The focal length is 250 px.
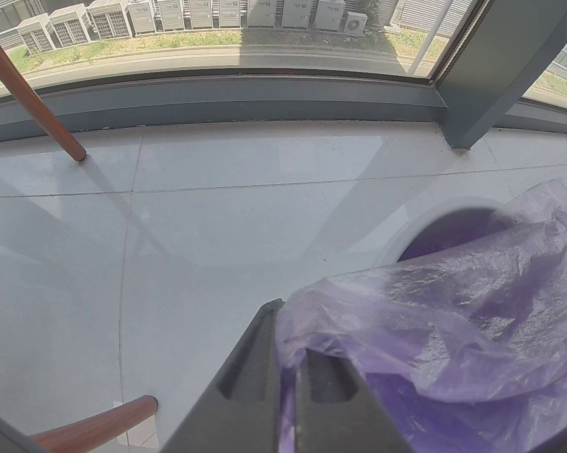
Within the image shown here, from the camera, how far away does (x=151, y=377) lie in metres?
0.299

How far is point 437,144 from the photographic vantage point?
0.487m

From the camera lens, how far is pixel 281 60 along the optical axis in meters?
0.420

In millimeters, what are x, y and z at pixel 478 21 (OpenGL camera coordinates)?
(374, 360, -302)

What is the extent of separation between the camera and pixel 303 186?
41.5 cm

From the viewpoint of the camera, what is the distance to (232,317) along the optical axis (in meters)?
0.340

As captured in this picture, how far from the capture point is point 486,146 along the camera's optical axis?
514 mm

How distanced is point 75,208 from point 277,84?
0.420 meters

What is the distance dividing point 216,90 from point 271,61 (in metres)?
0.125

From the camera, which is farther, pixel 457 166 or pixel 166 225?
pixel 457 166

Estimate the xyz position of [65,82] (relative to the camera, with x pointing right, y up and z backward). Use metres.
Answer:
(-0.451, 0.272, -0.359)

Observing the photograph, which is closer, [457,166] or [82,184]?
[82,184]

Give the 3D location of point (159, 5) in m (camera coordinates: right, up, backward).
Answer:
(-0.203, 0.342, -0.281)

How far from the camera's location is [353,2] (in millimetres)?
316

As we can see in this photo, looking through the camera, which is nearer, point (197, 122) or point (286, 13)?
point (286, 13)

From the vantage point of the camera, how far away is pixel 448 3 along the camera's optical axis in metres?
0.301

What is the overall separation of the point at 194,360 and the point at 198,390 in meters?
0.041

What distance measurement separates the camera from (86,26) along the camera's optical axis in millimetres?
277

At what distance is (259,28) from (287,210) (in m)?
0.320

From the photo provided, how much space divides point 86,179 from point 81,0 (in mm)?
308

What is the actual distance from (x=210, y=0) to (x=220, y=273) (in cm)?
42.2
